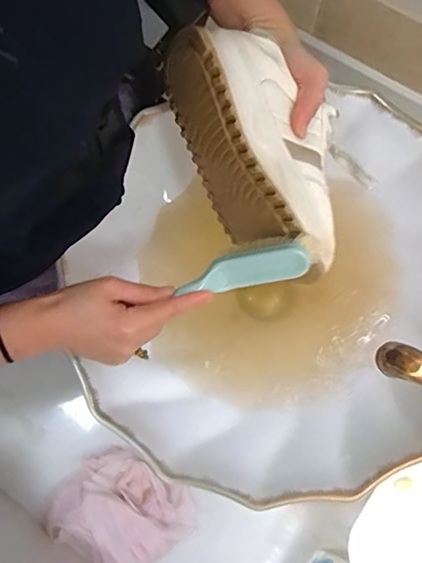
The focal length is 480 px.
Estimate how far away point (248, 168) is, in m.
0.413
